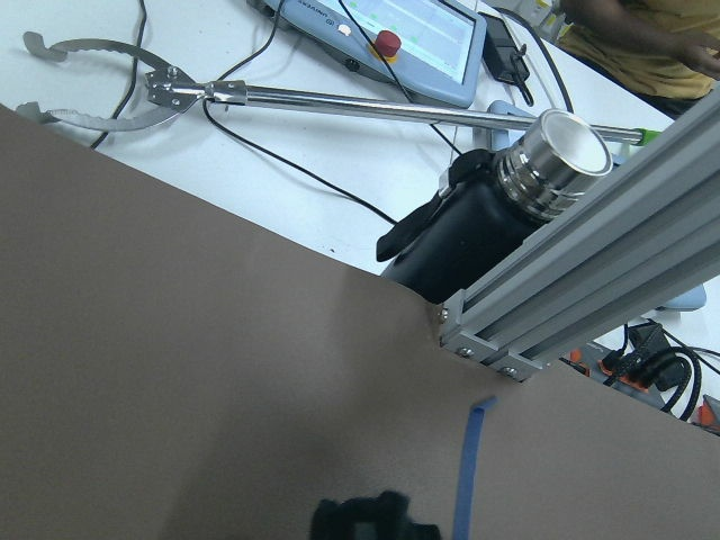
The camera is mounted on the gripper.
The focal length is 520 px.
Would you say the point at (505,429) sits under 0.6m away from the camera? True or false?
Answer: true
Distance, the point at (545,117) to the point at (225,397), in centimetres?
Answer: 22.4cm
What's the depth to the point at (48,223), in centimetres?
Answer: 26.6cm
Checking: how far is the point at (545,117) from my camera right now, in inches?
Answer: 11.2in
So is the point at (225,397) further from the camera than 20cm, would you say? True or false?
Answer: true
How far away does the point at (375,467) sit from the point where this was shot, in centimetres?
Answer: 27.4cm
